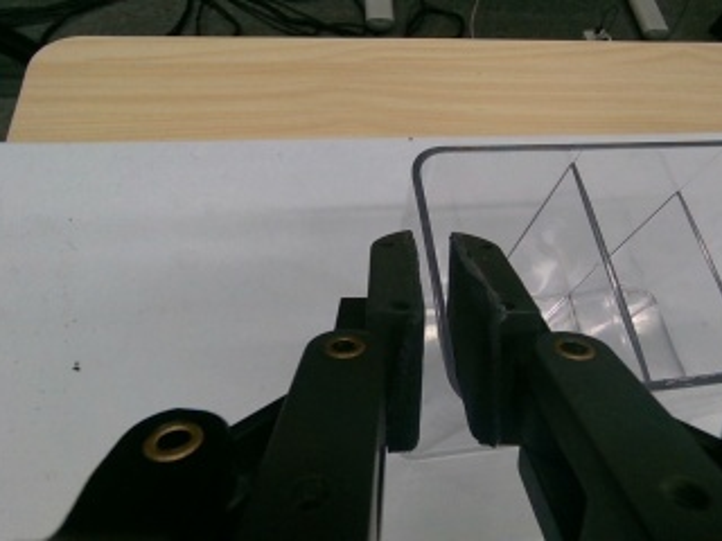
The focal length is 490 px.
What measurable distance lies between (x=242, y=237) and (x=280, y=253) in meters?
0.018

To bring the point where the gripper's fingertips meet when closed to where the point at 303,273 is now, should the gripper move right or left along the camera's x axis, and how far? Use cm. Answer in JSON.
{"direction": "left", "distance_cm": 4.2}

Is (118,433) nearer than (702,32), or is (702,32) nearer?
(118,433)

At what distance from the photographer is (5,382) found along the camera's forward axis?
0.186m

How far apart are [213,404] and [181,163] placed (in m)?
0.112

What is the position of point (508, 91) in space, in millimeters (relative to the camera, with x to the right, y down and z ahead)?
(88, -107, 286)

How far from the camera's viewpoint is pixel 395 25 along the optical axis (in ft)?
3.919

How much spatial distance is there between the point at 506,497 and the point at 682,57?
0.308 m

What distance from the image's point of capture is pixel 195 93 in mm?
274

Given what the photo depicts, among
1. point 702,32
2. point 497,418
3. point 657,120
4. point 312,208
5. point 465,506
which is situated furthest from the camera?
point 702,32

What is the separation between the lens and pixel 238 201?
8.79 inches

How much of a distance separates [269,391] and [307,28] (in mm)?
1188

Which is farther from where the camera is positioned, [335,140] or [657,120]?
[657,120]

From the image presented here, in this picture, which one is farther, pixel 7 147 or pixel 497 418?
pixel 7 147

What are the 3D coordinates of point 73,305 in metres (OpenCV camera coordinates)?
(-0.112, 0.014, 0.199)

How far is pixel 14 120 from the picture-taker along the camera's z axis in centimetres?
26.3

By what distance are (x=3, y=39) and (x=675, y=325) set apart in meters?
1.195

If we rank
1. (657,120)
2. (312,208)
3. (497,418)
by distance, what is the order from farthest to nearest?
(657,120) > (312,208) > (497,418)

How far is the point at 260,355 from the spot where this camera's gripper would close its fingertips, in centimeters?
10.5

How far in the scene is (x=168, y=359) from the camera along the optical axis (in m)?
0.191

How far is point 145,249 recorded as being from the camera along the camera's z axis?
8.31 inches

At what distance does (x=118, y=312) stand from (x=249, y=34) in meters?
1.139

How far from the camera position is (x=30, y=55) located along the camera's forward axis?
0.993 m

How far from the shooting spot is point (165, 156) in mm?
232

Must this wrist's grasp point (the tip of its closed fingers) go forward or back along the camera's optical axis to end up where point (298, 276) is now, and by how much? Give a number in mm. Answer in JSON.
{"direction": "forward", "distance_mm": 98}

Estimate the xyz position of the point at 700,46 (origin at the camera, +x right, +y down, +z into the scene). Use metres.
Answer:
(0.232, -0.154, 0.316)

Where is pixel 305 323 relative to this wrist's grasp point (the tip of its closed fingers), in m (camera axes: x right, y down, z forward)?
(-0.040, 0.019, 0.089)
